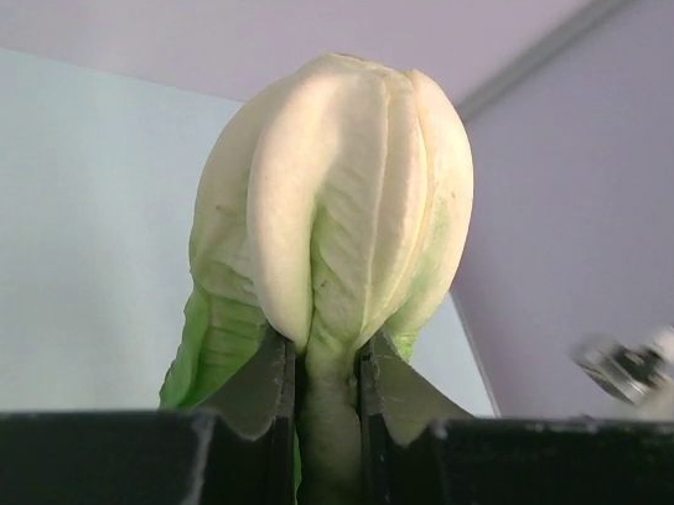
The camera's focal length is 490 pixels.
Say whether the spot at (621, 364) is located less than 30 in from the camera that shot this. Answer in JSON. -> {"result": true}
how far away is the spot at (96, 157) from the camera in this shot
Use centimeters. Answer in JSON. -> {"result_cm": 50.2}
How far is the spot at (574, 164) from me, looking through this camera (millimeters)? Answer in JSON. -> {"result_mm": 751}
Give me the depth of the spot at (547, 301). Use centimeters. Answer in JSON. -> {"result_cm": 78.7}
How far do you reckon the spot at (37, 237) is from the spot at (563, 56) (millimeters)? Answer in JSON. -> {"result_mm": 774}
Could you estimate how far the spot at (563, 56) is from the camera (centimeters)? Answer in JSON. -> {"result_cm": 75.9}
